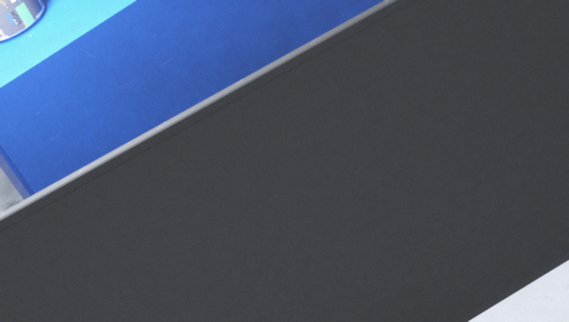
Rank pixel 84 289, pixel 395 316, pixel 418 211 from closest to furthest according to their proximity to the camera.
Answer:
1. pixel 84 289
2. pixel 418 211
3. pixel 395 316

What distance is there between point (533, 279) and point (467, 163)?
0.604ft

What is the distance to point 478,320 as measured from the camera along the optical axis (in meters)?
1.051

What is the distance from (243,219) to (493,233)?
0.259 meters

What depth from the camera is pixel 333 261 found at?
0.785 m

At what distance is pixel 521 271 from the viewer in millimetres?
889

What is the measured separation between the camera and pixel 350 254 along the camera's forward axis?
78.9 cm

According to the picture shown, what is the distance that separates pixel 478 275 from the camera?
867 mm

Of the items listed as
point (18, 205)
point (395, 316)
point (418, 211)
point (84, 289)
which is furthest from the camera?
point (395, 316)

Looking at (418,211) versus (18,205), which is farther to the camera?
(418,211)

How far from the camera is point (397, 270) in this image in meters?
0.821

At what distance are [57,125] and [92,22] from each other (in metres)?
0.094

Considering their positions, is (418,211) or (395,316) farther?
(395,316)

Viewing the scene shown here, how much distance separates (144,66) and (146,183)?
170 mm

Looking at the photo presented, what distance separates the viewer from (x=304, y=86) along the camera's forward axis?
687 mm

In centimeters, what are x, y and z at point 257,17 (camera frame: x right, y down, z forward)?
(-2.5, -13.6, 85.4)

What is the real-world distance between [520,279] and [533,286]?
0.179 metres

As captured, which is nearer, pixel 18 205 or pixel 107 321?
pixel 18 205

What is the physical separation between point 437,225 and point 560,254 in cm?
16.5

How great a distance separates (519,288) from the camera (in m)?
0.901

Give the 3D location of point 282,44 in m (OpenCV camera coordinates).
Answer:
(-0.002, -0.113, 0.882)

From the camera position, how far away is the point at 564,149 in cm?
82.9

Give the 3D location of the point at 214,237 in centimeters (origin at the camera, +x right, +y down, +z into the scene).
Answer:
(-5.6, 6.1, 72.3)
